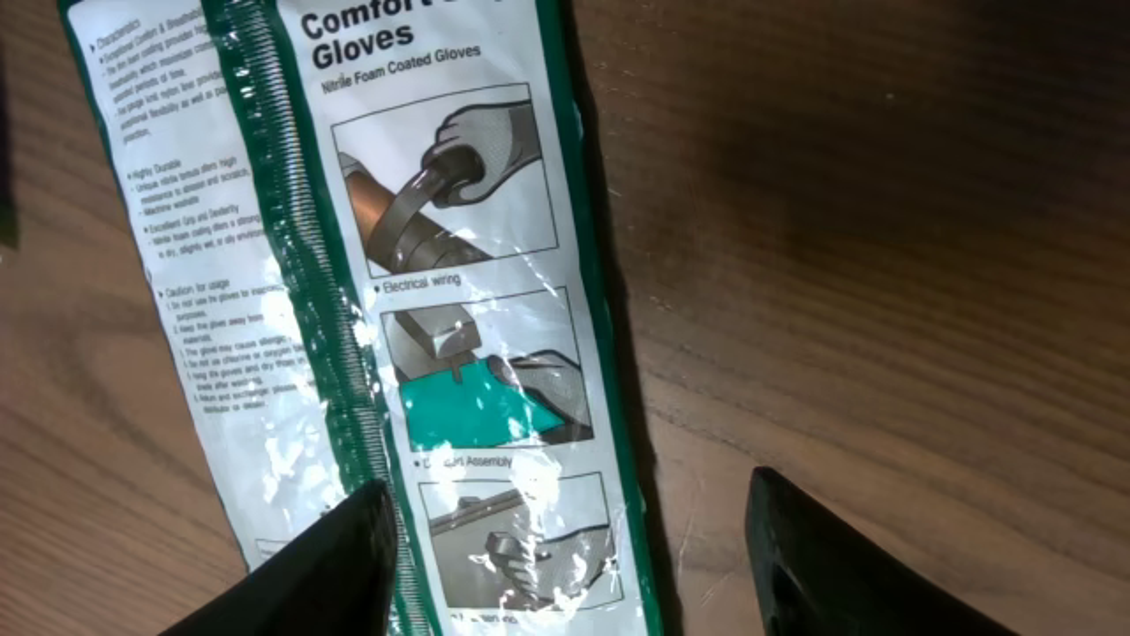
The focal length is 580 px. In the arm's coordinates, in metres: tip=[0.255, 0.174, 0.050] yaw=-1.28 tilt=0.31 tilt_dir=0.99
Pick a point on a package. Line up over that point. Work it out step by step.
Package: pixel (343, 133)
Going straight down, the gripper lands at: (599, 421)
Error right in the picture ≈ -0.063 m
Error up in the picture ≈ 0.069 m
Picture right, in the arm's axes = (cos(yaw), sin(yaw)) = (cos(-1.28), sin(-1.28)) = (0.287, -0.958)
Picture up, in the arm's axes = (-sin(yaw), cos(yaw)) = (0.958, 0.287)
Move = error right × picture right + error up × picture up = -0.063 × (0.287, -0.958) + 0.069 × (0.958, 0.287) = (0.048, 0.080) m
Goal = tip + move = (0.255, 0.174) + (0.048, 0.080) = (0.303, 0.254) m
Length of the move = √(0.048² + 0.080²) = 0.093 m
Lined up to begin with (within 0.02 m)? 0.093 ≥ 0.02, so no
